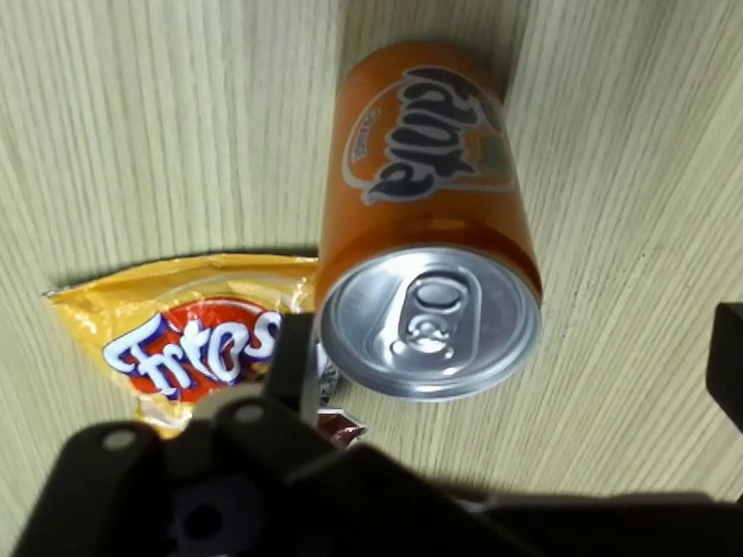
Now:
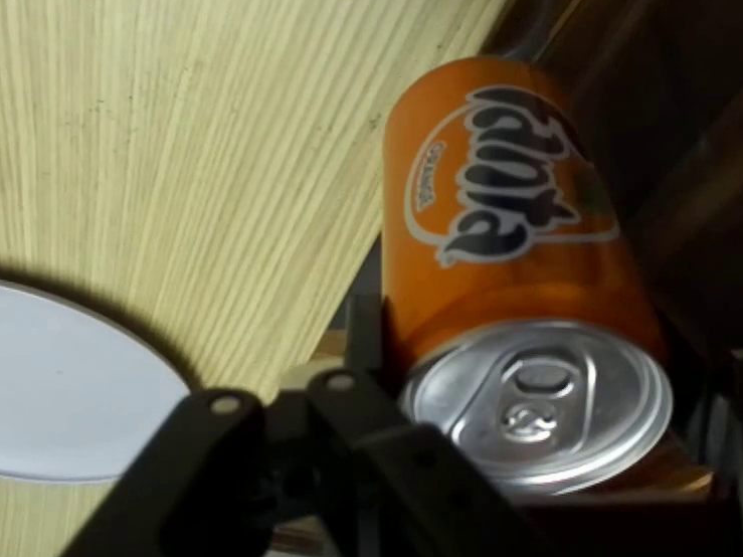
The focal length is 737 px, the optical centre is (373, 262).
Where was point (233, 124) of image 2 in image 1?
[685, 299]
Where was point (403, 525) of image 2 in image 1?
on the gripper
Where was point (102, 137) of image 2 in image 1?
[535, 337]
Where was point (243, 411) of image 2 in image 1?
on the gripper
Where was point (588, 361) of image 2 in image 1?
moved
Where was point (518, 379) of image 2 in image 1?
moved
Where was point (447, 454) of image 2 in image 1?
on the gripper
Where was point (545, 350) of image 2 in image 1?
moved
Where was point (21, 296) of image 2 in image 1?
hidden
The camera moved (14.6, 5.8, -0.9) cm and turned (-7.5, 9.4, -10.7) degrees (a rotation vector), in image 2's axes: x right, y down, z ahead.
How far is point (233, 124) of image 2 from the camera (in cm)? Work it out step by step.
In image 1: (685, 299)
Lens distortion: small
Corrected for the turn = (685, 299) rotated by (7.5, -9.4, 10.7) degrees = (548, 247)
Parallax in x = 548 - 233 = 315 px
Pixels from centre = 548 - 373 = 175 px
Depth = (focal length × move right - pixels from centre × move ahead) / parallax = (737 × 14.6 - 175 × (-0.9)) / 315 = (10760.2 - (-157.5)) / 315 = 10917.7 / 315 = 34.7 cm
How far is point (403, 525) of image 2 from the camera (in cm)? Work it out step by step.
In image 1: it moves with the camera, so can't triangulate
Estimated depth ≈ 8.9 cm
